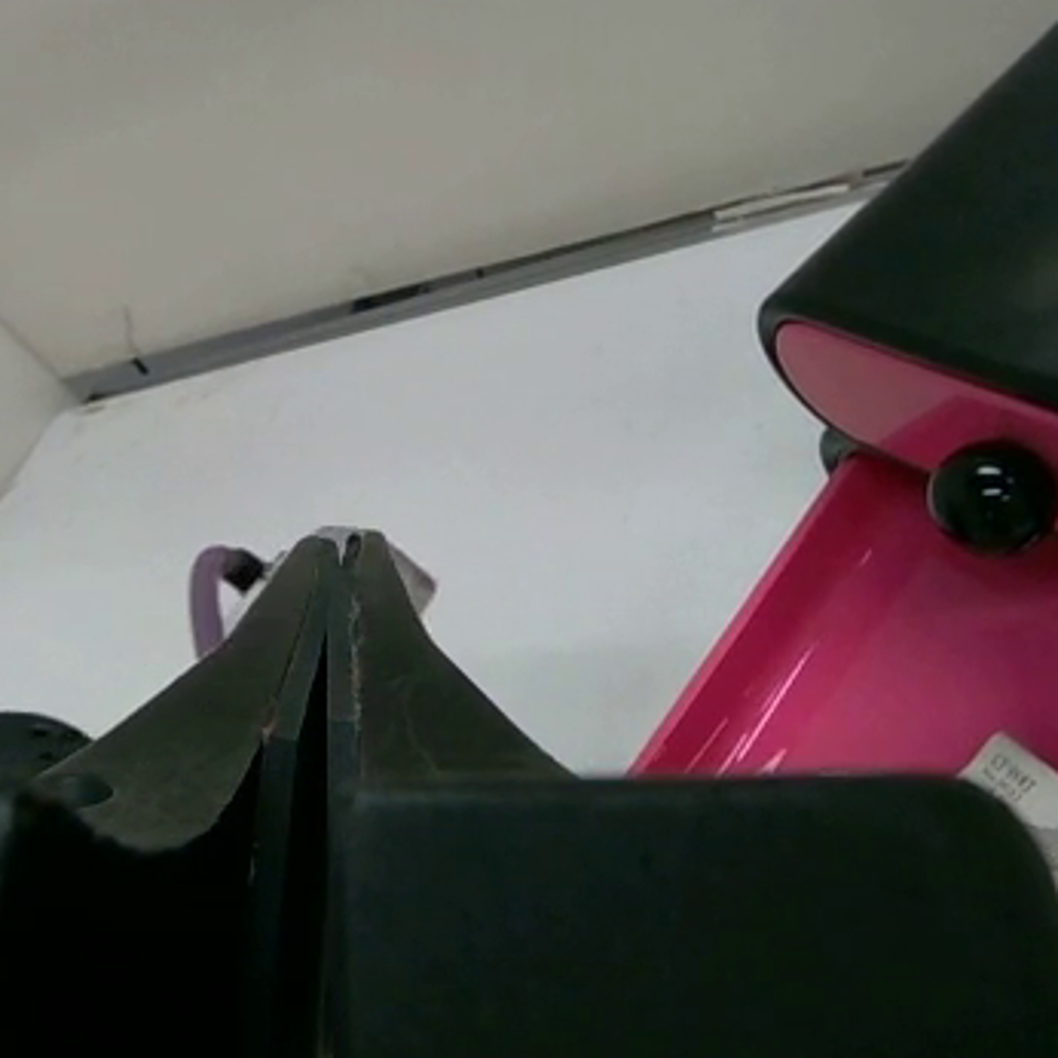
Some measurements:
Determine whether the round black knob at <989, 499> is narrower than 0.01 m. Answer yes or no. Answer: no
